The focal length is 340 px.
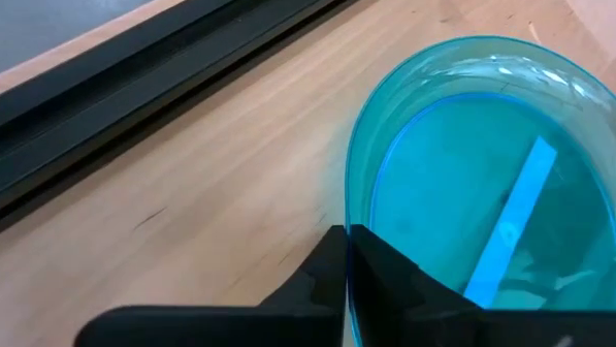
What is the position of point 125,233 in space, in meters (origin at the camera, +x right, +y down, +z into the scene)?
(-0.054, 0.018, 0.099)

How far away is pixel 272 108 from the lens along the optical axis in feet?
0.39

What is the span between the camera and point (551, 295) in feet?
0.42

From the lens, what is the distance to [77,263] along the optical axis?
0.09 meters

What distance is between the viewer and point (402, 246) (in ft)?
0.39

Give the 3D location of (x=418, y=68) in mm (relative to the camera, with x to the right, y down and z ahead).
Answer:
(45, -43, 137)

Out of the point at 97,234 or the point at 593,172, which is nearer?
the point at 97,234

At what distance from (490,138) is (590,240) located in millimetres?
63

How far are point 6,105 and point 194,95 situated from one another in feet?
0.16

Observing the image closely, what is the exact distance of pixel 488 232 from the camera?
13.0 centimetres

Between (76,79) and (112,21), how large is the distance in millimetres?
30

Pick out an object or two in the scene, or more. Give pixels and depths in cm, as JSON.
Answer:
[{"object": "black frame rail", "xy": [135, 62], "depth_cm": 10.1}, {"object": "bowl", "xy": [445, 213], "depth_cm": 12.7}, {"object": "plate", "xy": [445, 187], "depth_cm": 13.0}]

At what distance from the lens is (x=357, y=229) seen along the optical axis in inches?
3.91

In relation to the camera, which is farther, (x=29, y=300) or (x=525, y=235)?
(x=525, y=235)

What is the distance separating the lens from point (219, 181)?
0.11 meters

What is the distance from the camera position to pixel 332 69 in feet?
0.43

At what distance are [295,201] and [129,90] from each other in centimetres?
6.0

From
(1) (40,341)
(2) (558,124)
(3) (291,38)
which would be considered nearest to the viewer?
(1) (40,341)
